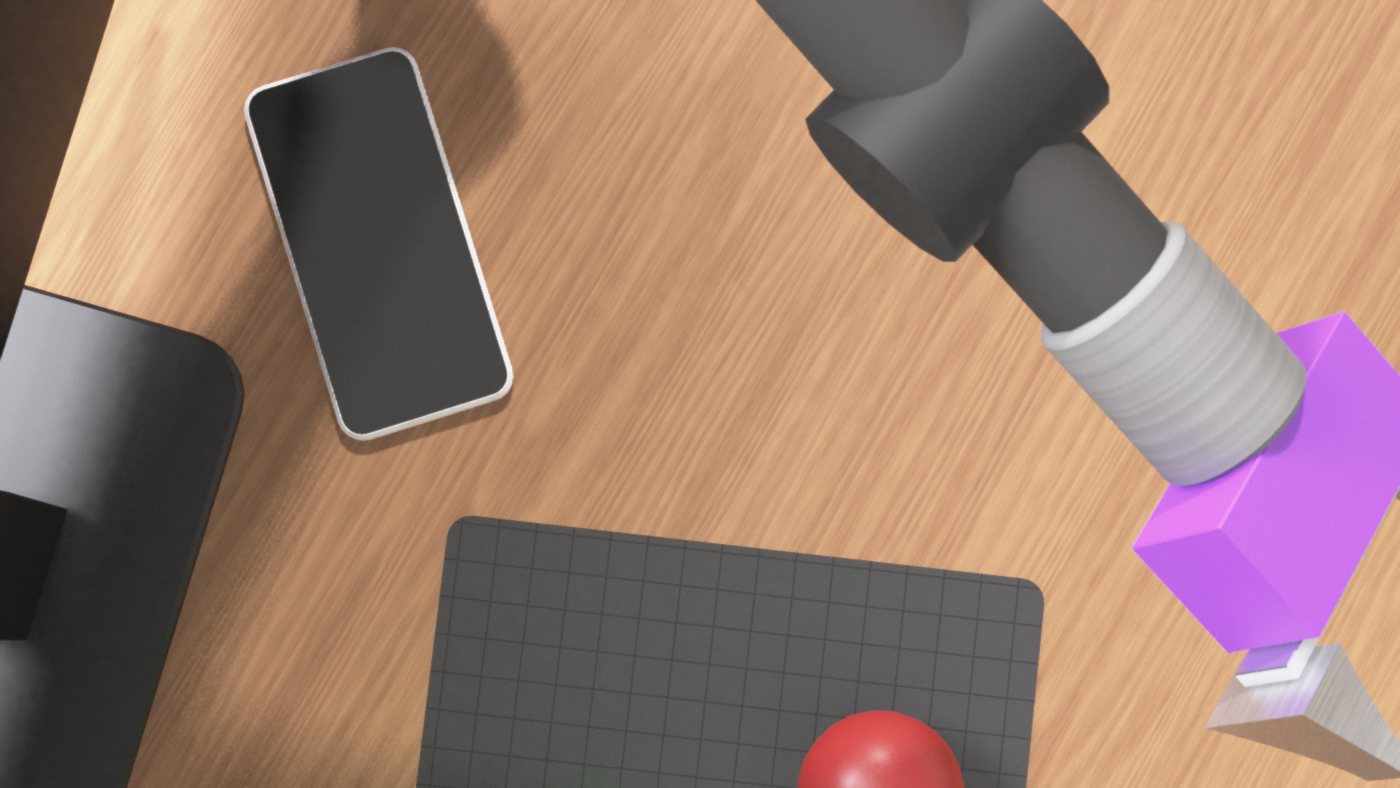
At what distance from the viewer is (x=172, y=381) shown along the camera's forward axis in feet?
3.271

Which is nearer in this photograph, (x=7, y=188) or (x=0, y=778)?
(x=7, y=188)

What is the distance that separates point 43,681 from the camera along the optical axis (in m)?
0.984

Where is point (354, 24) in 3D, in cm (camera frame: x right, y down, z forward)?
(-14.4, -15.4, 102.3)

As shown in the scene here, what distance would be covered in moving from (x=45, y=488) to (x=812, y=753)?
32.7cm

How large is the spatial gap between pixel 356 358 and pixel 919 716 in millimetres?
272

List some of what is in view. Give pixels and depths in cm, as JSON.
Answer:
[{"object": "phone", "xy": [378, 244], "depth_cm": 100.6}]

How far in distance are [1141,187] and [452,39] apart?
29.3cm

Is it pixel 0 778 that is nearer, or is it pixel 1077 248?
pixel 1077 248

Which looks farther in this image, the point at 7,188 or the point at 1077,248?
the point at 7,188

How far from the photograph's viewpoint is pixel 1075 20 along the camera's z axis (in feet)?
3.373

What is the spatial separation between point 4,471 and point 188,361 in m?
0.086

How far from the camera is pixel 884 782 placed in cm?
93.6

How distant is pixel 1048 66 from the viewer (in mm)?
701

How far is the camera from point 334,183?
1008 millimetres

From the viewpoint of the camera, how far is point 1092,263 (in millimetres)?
719

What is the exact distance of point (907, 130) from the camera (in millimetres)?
696

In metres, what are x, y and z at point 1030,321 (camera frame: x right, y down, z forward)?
(0.137, -0.030, 1.015)
